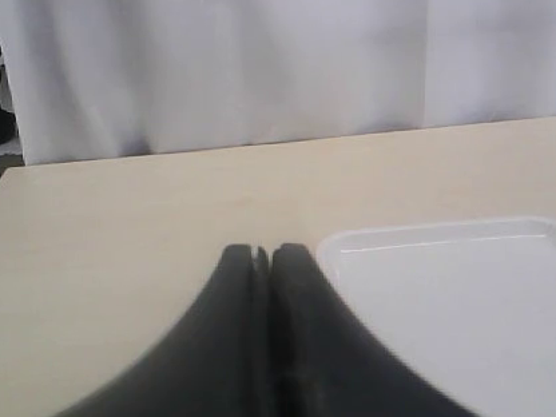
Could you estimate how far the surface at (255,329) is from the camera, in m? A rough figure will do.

Its depth is about 0.09 m.

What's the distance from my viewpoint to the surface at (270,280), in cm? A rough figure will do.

The depth is 10 cm.

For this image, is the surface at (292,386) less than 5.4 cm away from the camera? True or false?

false

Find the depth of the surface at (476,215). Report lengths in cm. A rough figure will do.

Approximately 57 cm.

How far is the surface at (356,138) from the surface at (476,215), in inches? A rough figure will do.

The distance is about 8 in.

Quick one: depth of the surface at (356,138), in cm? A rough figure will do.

I'd estimate 74 cm.

